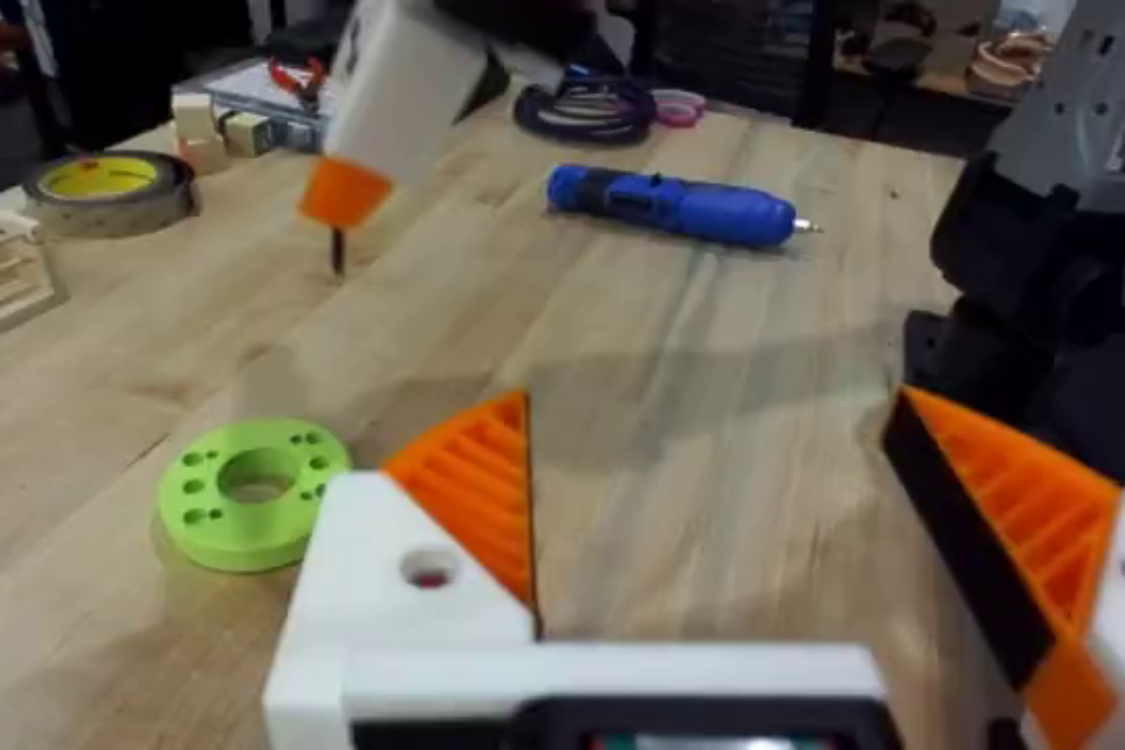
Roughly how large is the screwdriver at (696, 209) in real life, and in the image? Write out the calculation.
Physical span ≈ 23.9 cm
Edges: (549, 189), (819, 227)
Span in pixels = √((819 - 549)² + (227 - 189)²) = 273 px
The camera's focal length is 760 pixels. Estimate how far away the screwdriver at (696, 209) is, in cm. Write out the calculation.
Distance = focal length · physical span / span in pixels = 760 · 23.9 / 273 = 66.5 cm
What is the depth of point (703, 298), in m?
0.560
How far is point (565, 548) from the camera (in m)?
0.364
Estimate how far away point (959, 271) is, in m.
0.403
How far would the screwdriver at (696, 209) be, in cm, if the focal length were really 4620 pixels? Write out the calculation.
Distance = focal length · physical span / span in pixels = 4620 · 23.9 / 273 = 404.5 cm
